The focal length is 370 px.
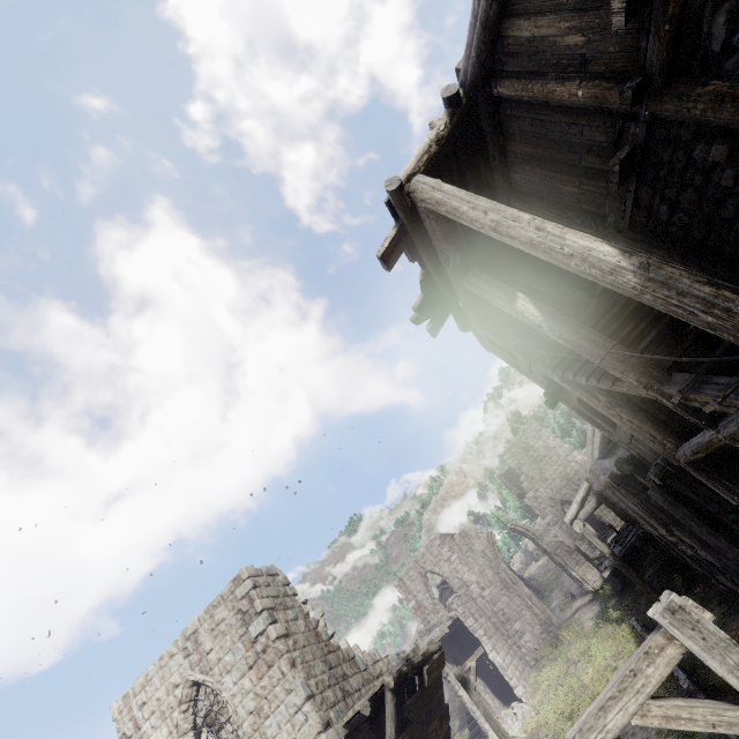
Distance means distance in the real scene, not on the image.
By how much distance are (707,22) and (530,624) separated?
33918 mm

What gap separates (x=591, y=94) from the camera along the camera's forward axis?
4871 mm

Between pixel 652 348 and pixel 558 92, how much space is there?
5268 millimetres

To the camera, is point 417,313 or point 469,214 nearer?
point 469,214

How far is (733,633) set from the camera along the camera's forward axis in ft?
38.6

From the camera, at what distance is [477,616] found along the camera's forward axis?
2684 centimetres

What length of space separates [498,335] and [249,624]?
36.4ft

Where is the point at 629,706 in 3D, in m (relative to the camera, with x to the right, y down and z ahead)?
(2.08, 2.68, 2.95)

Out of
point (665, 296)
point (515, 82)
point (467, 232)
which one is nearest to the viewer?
point (665, 296)

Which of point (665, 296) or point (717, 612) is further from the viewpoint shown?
point (717, 612)

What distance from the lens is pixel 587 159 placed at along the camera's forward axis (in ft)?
19.3

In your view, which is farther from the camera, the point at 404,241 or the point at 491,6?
the point at 404,241

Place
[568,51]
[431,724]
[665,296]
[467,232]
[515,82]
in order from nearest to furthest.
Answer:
[665,296] < [568,51] < [515,82] < [467,232] < [431,724]

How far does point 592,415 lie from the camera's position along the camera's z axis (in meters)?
9.03

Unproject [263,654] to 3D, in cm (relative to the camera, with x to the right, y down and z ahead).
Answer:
(-303, 817, 1061)

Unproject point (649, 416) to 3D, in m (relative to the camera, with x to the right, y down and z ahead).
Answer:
(5.40, 0.90, 7.13)

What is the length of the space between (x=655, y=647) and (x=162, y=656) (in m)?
14.4

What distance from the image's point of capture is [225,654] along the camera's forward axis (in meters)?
11.1

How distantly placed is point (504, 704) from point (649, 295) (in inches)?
1317

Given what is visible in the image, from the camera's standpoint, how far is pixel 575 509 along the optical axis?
1922 cm

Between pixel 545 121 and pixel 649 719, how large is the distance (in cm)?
734

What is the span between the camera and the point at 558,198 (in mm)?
7020

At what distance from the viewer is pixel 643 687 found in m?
2.96
